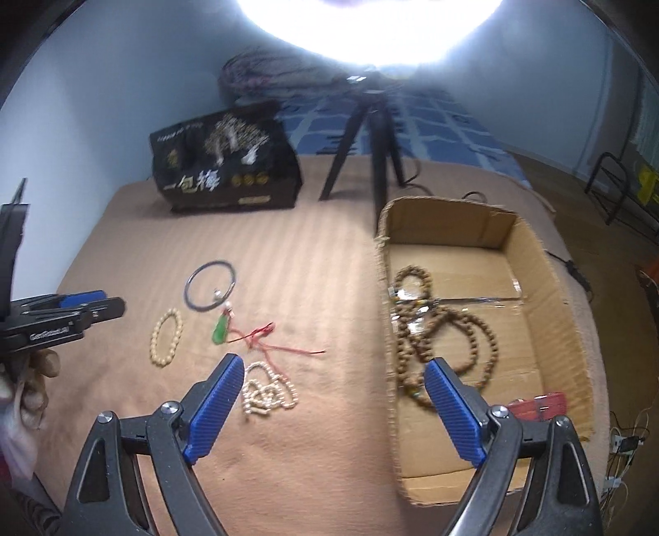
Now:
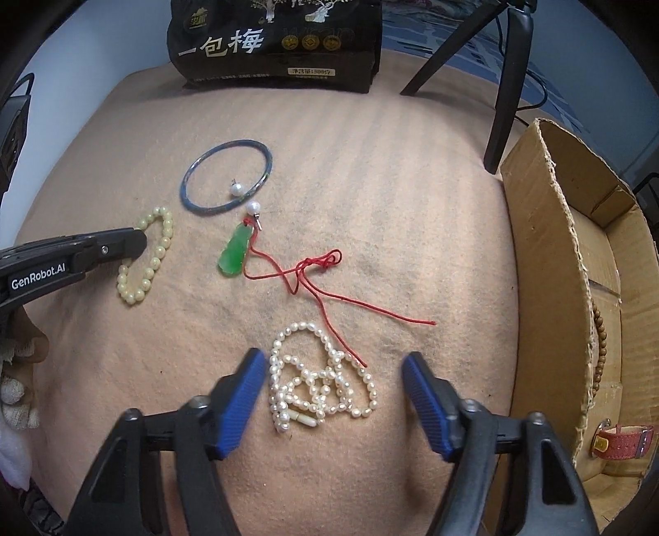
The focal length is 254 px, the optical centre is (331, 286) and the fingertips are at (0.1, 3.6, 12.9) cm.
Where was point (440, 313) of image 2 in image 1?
[330, 346]
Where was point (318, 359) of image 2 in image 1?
[266, 379]
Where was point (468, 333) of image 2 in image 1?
[350, 356]
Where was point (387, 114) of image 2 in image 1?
[306, 223]
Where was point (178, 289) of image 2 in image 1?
[191, 353]
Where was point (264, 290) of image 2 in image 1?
[237, 348]
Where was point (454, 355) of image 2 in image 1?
[341, 369]
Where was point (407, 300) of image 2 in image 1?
[310, 343]
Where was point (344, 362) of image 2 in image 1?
[279, 379]
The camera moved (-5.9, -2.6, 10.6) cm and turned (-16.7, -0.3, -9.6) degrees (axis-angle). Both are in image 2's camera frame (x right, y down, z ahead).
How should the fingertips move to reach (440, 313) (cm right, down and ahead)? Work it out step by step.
In image 1: (330, 346)
Lens distortion: too large to triangulate
Depth ≈ 12.2 cm
Right of the camera ≈ 5.6 cm
Down from the camera ≈ 1.4 cm
Offset = (right, down, depth) - fingertips = (5.6, 1.4, 12.2) - (0.1, 3.6, 12.9) = (5.5, -2.2, -0.7) cm
If I closed now, would that point be between the fingertips? no
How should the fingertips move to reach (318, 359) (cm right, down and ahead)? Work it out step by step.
In image 1: (266, 379)
Lens distortion: too large to triangulate
Depth ≈ 11.6 cm
Right of the camera = (x - centre x) · depth / focal length = (318 - 331) · 11.6 / 254 = -0.6 cm
Down from the camera = (y - centre y) · depth / focal length = (359 - 286) · 11.6 / 254 = 3.3 cm
Offset = (right, down, depth) - fingertips = (-0.6, 3.3, 11.6) - (0.1, 3.6, 12.9) = (-0.7, -0.3, -1.3) cm
If I closed now, would that point be between the fingertips? yes
